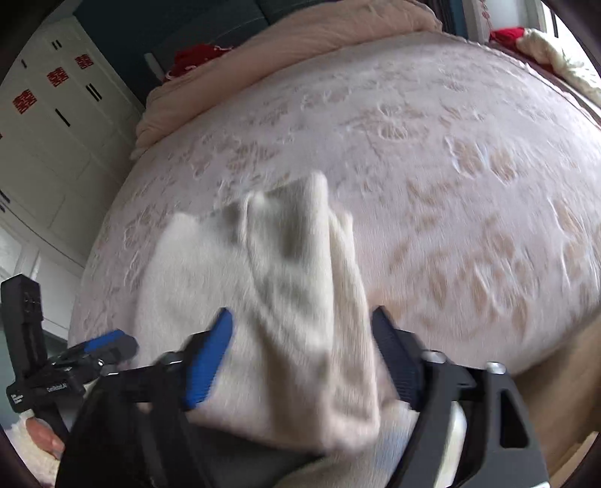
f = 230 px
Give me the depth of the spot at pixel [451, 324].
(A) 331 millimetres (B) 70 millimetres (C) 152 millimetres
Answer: C
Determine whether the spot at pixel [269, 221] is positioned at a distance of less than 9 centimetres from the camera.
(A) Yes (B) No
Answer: B
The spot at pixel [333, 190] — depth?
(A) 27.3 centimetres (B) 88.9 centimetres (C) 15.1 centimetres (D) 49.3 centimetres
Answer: A
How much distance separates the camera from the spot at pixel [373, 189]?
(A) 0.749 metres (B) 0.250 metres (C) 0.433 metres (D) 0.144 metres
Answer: B
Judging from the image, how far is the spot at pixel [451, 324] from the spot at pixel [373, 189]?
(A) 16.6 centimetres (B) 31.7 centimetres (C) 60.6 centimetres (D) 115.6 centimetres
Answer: A
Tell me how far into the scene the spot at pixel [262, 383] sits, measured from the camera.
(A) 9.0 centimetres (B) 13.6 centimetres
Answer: B
